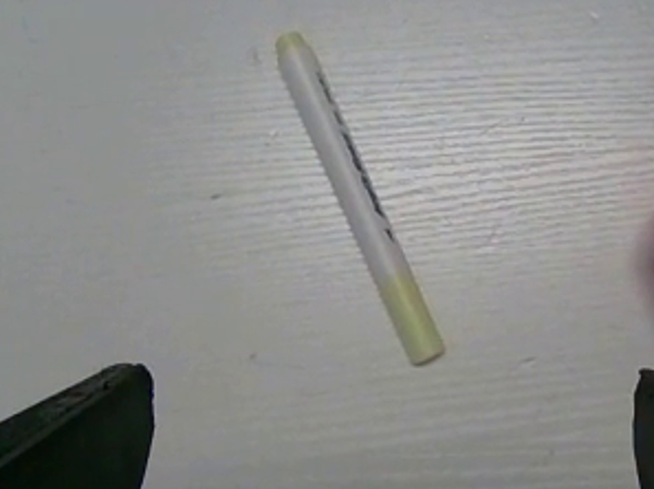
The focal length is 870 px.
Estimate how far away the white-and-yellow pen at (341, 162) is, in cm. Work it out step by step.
True size ≈ 12.5 cm
Endpoints: (284, 34), (429, 360)
Size in the image = √((429 − 284)² + (360 − 34)²) = 357 px
Distance from the camera = focal length × true size / size in the image = 870 × 12.5 / 357 = 30.5 cm
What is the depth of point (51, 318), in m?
0.30
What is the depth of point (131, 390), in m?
0.14
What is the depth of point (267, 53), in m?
0.31
